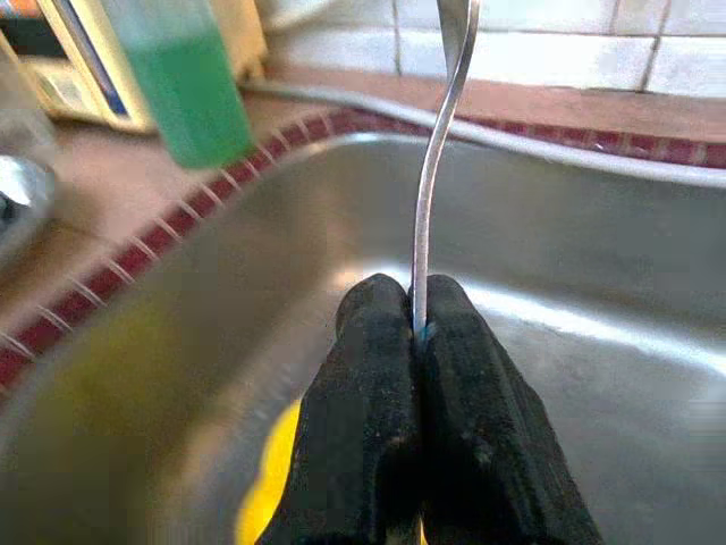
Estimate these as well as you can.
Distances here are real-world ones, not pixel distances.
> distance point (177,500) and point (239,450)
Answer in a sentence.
Point (177,500) and point (239,450) are 4.9 centimeters apart.
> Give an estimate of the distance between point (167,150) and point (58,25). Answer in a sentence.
The real-world distance between point (167,150) and point (58,25) is approximately 9.5 centimeters.
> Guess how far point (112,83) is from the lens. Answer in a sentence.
Point (112,83) appears at a camera distance of 29.9 centimeters.
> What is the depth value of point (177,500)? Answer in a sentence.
Measured from the camera, point (177,500) is 29.4 centimeters away.
